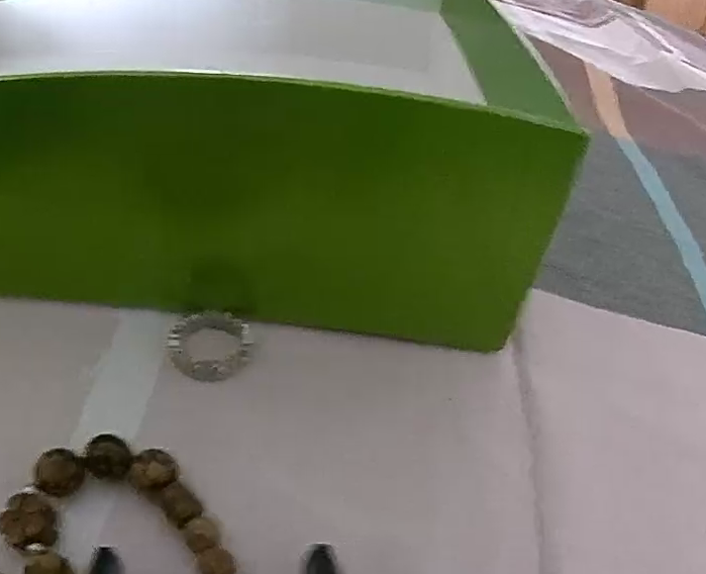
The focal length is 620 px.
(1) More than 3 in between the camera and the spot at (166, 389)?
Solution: Yes.
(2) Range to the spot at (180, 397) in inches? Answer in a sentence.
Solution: The depth is 6.0 in.
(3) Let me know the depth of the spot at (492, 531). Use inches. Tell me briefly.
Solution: Roughly 5.5 in.
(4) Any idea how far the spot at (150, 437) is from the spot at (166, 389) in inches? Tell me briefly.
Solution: Straight line: 0.6 in.
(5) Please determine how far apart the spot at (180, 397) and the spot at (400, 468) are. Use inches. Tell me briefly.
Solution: Close to 2.3 in.
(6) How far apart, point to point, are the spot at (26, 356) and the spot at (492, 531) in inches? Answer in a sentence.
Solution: I get 5.2 in.
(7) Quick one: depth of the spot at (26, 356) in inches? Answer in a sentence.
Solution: Its depth is about 6.1 in.
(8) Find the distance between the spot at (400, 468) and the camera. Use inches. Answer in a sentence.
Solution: The camera is 5.8 in from the spot at (400, 468).
